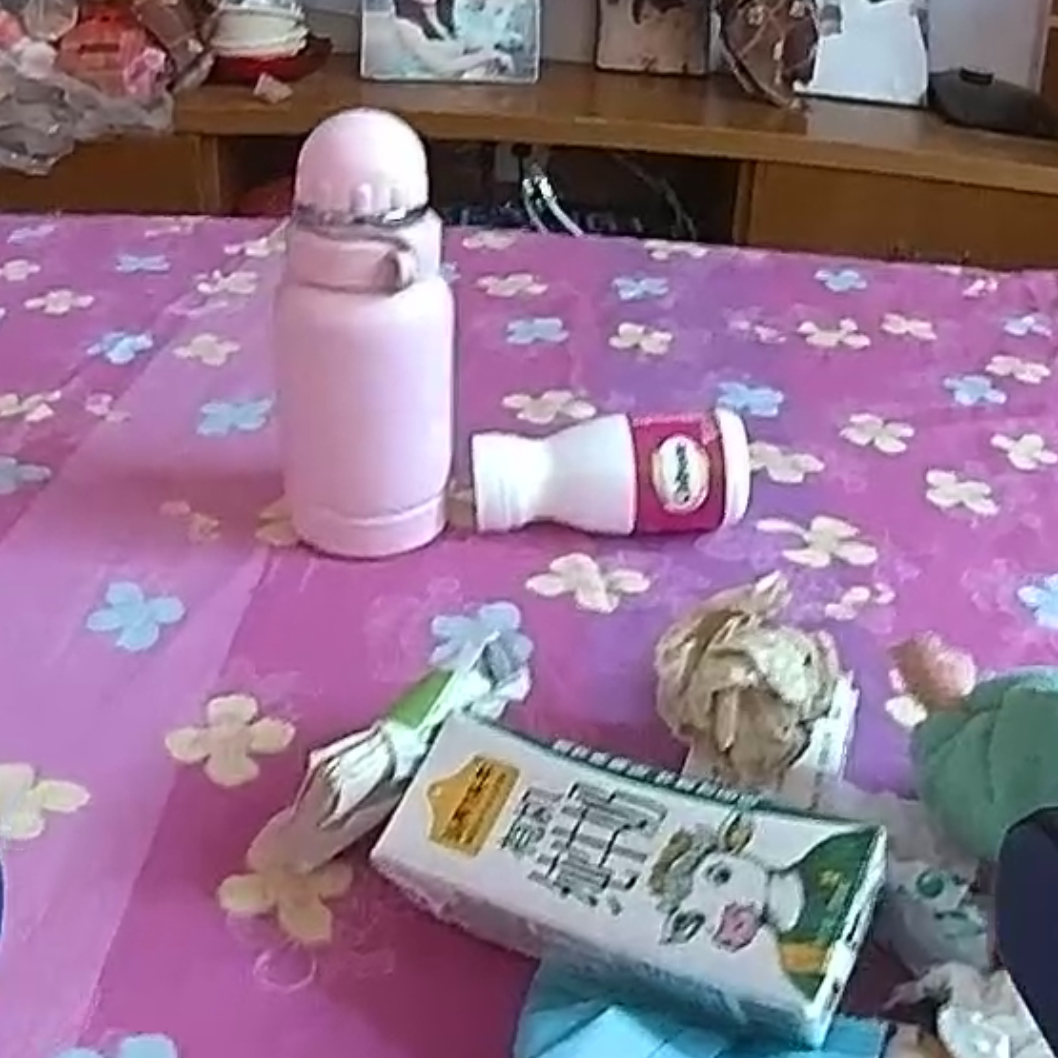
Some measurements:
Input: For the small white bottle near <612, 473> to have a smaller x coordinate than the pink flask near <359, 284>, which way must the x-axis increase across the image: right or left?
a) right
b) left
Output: b) left
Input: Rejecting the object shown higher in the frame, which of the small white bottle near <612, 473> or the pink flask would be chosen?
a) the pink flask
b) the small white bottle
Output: b) the small white bottle
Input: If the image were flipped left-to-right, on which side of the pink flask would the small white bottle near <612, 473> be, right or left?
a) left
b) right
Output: a) left
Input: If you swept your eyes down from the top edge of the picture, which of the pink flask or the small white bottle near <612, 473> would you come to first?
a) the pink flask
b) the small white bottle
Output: a) the pink flask
